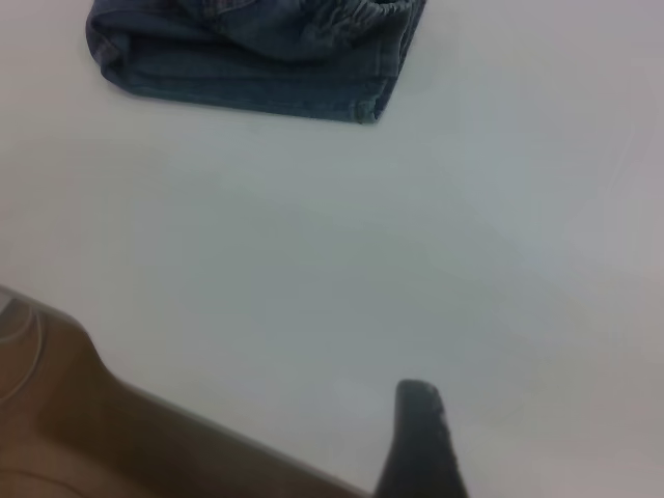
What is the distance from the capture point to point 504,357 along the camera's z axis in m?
0.424

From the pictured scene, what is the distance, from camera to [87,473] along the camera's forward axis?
394 millimetres

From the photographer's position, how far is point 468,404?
1.340 feet

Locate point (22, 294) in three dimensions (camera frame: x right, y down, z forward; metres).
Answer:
(-0.214, 0.027, 0.449)

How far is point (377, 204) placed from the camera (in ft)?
1.592

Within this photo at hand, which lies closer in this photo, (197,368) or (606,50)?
(197,368)

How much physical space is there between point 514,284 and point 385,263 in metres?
0.092

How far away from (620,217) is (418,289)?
0.168 meters

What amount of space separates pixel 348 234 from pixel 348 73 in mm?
152

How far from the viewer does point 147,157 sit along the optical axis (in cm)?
50.8

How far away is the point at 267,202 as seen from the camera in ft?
1.595

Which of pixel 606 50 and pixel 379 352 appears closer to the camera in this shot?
pixel 379 352

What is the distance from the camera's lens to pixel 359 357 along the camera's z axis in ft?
1.390

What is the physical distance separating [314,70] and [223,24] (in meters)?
0.082

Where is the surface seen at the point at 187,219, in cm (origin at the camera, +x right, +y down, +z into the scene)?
(-10.5, -2.7, 47.9)

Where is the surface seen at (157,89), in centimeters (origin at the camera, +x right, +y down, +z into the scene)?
(-14.3, -14.0, 53.6)

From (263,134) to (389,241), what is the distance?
0.468 feet

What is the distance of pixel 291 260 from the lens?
460 millimetres

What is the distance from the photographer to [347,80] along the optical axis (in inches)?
21.00

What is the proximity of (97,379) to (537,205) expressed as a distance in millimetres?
342
